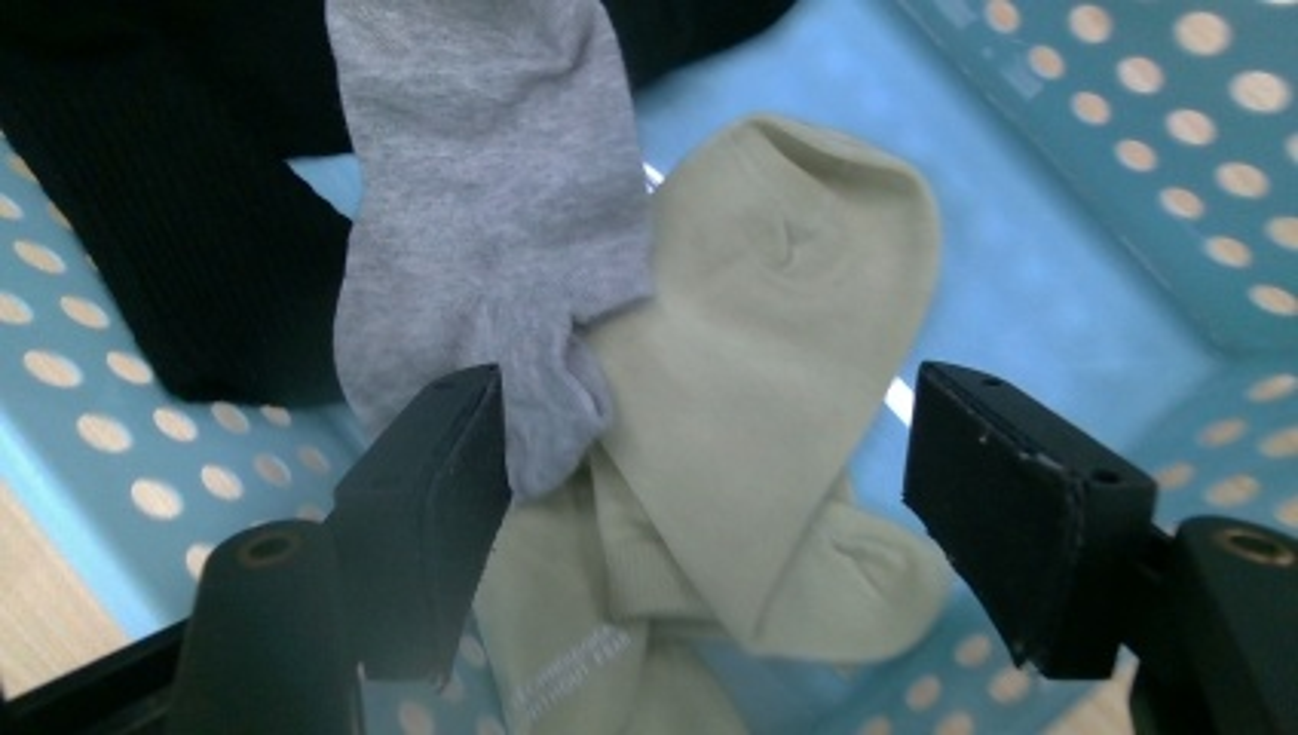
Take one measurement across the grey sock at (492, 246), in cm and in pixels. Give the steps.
Actual size ≈ 7.8 cm
Edge pixels: (351, 249), (648, 243)
Size in the image = √((648 − 351)² + (249 − 243)²) = 297 px
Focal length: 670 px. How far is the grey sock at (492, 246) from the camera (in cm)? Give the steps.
Distance from the camera = focal length × actual size / size in the image = 670 × 7.8 / 297 = 17.6 cm
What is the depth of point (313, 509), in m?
0.15
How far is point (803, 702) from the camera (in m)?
0.17
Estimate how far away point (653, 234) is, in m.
0.17
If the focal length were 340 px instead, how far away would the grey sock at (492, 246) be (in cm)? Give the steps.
Distance from the camera = focal length × actual size / size in the image = 340 × 7.8 / 297 = 8.9 cm
